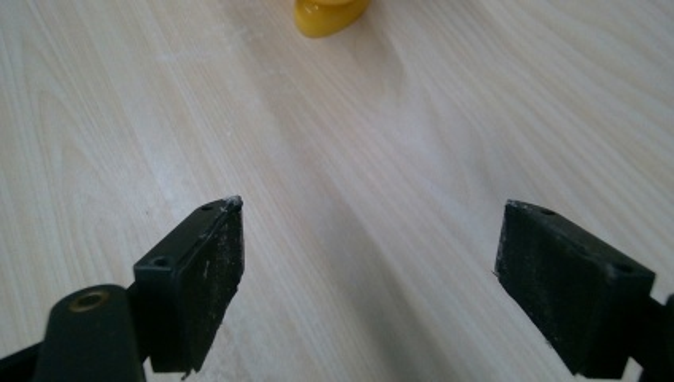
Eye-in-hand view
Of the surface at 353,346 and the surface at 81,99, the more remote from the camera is the surface at 81,99.
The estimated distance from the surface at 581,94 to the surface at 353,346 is 18.0 centimetres.
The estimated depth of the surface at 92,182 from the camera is 18.8 centimetres.
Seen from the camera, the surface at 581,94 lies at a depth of 18.9 centimetres.
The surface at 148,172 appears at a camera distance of 18.7 centimetres.
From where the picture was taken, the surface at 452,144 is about 18.4 centimetres away.
